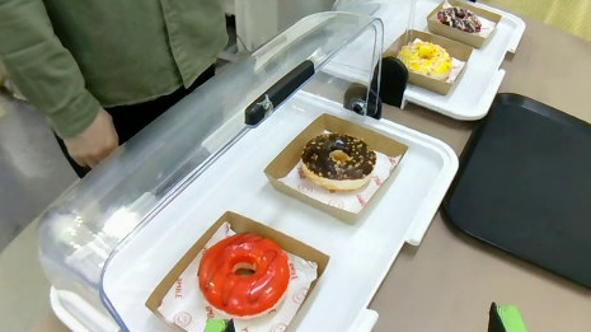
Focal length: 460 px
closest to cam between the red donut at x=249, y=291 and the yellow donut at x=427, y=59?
the red donut
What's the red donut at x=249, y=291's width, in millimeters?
89 millimeters
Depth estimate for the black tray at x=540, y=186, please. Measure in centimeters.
59.9 centimeters
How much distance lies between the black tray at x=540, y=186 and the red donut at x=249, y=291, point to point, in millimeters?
423 millimeters
